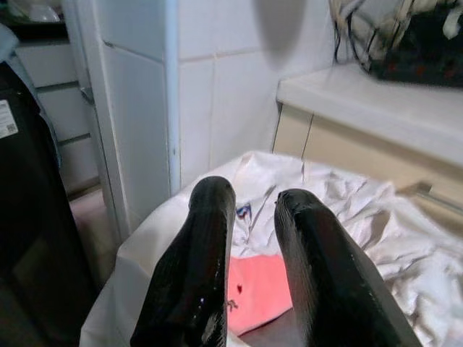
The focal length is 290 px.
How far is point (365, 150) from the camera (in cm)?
43.2
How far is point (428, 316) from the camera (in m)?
0.27
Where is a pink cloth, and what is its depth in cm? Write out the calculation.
Pixel: (256, 290)
Edge pixels: (255, 256), (261, 325)
Span in pixels = sqrt((261 - 255)^2 + (325 - 256)^2) = 69 px
Real span: about 8.0 cm
Distance = focal length * real span / span in pixels = 290 * 8.0 / 69 = 33.6 cm
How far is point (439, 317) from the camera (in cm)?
27.4
